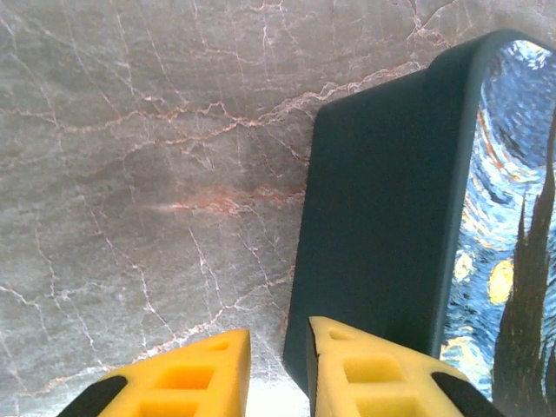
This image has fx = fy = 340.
**I'm trying to tell which is farther from the camera, pixel (234, 290) or pixel (29, 54).**
Pixel (234, 290).

**Camera-to-pixel (345, 356) range? Give it in centimeters.**
7.1 centimetres.

**Find how much deeper pixel (335, 282) is than pixel (417, 138) in this image. Give it in centimeters.**
2.7 centimetres.

**From this vantage point, how far off is pixel (190, 339)? Give it in centimeters.**
13.1 centimetres.

**I want to know how far pixel (329, 95) is from the camera. Give it in centimeters.**
14.6 centimetres.

**Measure pixel (29, 54) to pixel (335, 282), straight line. Give it in centimeters.**
11.9 centimetres.

**Can you measure pixel (234, 290) to pixel (329, 95)? Give it in centimeters.**
9.0 centimetres.

